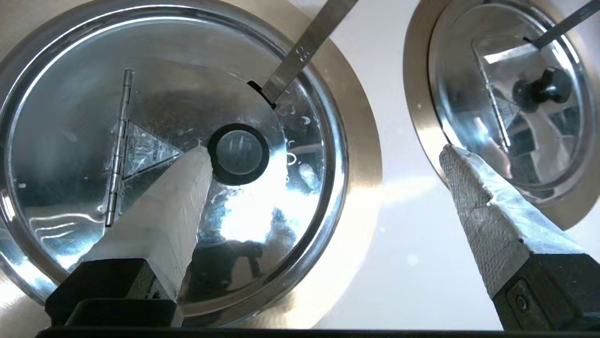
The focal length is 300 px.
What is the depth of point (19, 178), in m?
0.193
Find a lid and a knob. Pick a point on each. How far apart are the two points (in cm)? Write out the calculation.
Lid: at (70, 117), depth ~ 20.7 cm
Knob: at (238, 153), depth ~ 21.7 cm
Offset in the image plane ~ 11.7 cm
Depth offset = 21.7 - 20.7 = 1.0 cm
Straight-line distance = sqrt(offset in the image plane**2 + depth offset**2) = sqrt(11.7**2 + 1.0**2) = 11.7 cm
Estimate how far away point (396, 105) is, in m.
0.300
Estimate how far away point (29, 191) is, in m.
0.195
